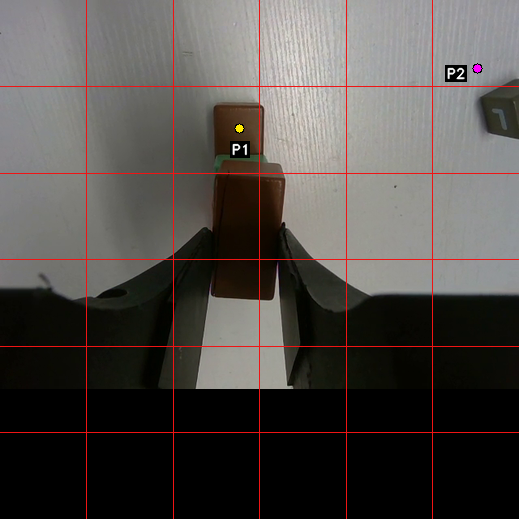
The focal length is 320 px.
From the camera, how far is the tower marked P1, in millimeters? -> It's about 188 millimeters away.
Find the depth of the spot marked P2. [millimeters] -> Approximately 215 millimeters.
